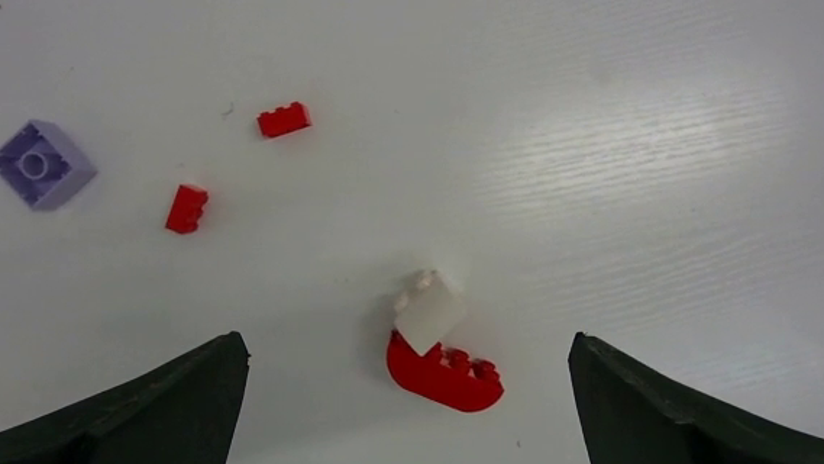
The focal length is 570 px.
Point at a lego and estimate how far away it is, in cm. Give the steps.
Pixel: (41, 163)
Endpoints: (16, 191), (70, 140)
Size in pixels = √((70 − 16)² + (191 − 140)²) = 74 px
Physical size ≈ 3.5 cm
Distance from the camera = focal length × physical size / size in pixels = 570 × 3.5 / 74 = 27.0 cm
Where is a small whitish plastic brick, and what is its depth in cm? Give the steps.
Pixel: (430, 311)
Endpoints: (402, 334), (452, 288)
Size in pixels = √((452 − 402)² + (334 − 288)²) = 68 px
Physical size ≈ 3.2 cm
Distance from the camera = focal length × physical size / size in pixels = 570 × 3.2 / 68 = 26.8 cm
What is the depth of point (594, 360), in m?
0.13
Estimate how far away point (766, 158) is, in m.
0.30
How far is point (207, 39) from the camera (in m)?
0.29
